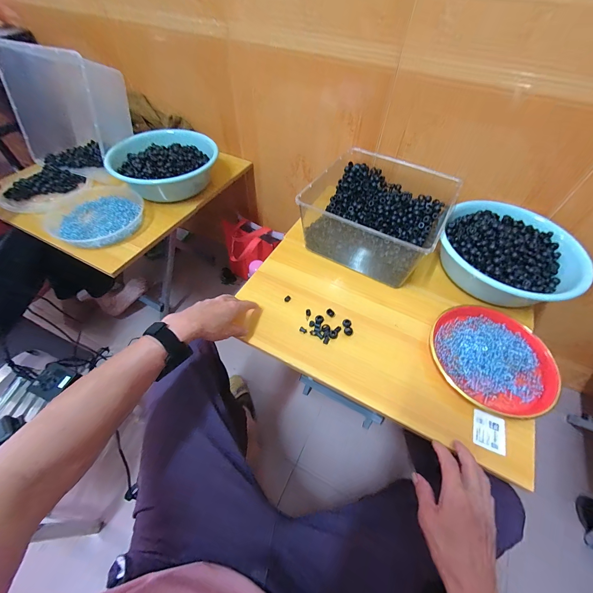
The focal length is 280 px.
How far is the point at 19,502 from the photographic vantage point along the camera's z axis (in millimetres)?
231

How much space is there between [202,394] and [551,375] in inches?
25.12

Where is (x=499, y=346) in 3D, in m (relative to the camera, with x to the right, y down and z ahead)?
(0.382, 0.094, 0.522)

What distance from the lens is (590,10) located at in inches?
16.64

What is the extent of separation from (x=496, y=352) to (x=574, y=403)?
0.71 m

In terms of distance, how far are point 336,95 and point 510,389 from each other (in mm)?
737

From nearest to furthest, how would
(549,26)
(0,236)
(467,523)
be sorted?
1. (467,523)
2. (549,26)
3. (0,236)

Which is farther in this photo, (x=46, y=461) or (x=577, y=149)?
(x=577, y=149)

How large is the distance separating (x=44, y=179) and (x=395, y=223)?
95.3 centimetres

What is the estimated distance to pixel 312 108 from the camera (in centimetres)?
72.7

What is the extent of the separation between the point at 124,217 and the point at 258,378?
0.68m

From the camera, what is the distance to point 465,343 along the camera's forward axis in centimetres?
52.6

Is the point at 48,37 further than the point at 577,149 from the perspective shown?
Yes

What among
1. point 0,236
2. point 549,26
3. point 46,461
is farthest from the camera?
point 0,236

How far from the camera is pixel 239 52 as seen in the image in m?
0.69

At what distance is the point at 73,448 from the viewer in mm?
278

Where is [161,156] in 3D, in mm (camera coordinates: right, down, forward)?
(-362, -375, 744)

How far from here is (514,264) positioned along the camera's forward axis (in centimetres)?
58.6

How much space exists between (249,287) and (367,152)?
0.47 m

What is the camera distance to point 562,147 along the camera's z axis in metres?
0.55

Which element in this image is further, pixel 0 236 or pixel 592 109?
pixel 0 236

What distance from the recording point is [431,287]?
66.7cm

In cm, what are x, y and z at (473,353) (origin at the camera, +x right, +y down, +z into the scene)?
(32.6, 10.5, 51.2)
